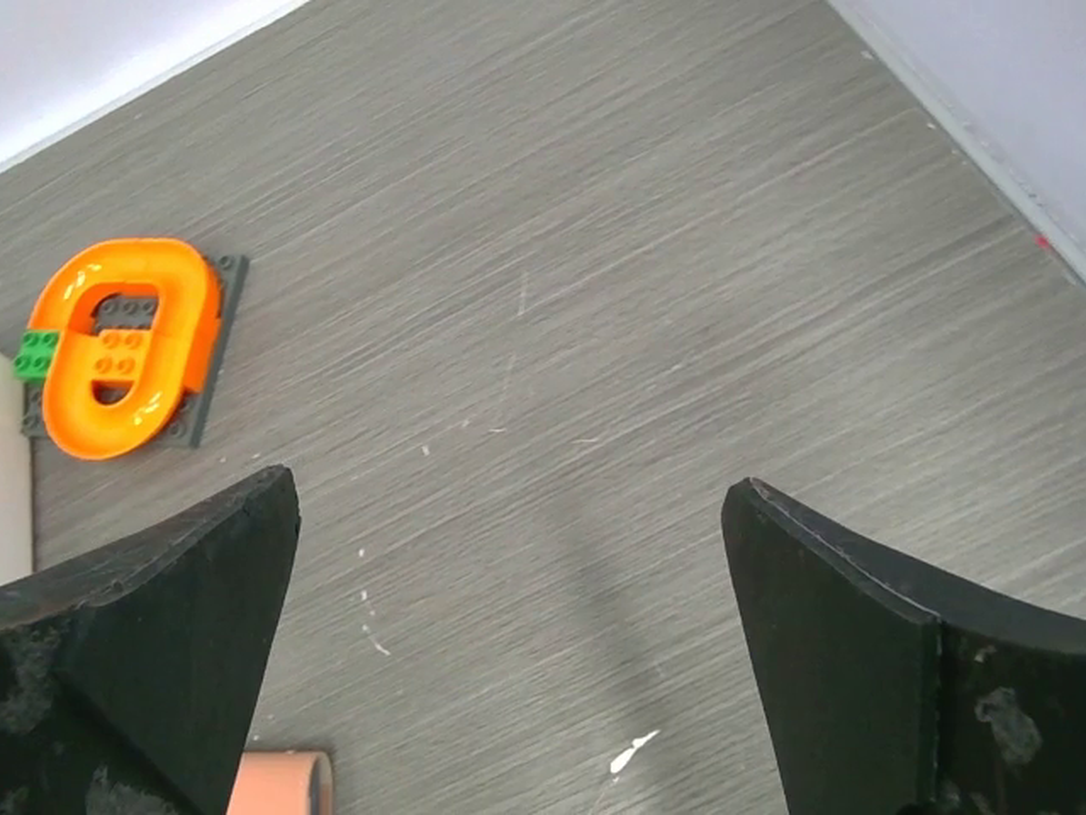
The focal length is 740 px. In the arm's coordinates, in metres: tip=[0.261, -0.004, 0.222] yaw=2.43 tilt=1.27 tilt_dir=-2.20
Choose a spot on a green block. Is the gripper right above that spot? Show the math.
Green block: at (41, 340)
Spot straight below the gripper: (636, 610)
Gap right in the picture ≈ -0.350 m
Gap up in the picture ≈ 0.163 m
Picture right, in the arm's axes = (cos(yaw), sin(yaw)) = (cos(2.43), sin(2.43)) = (-0.757, 0.653)
Picture up, in the arm's axes = (-sin(yaw), cos(yaw)) = (-0.653, -0.757)
Move = gap right × picture right + gap up × picture up = -0.350 × (-0.757, 0.653) + 0.163 × (-0.653, -0.757) = (0.159, -0.352) m
New position = tip + move = (0.261, -0.004) + (0.159, -0.352) = (0.420, -0.356) m
Length of the move = √(0.159² + (-0.352)²) = 0.386 m
Lined up (within 0.02 m)? 0.386 ≥ 0.02, so no
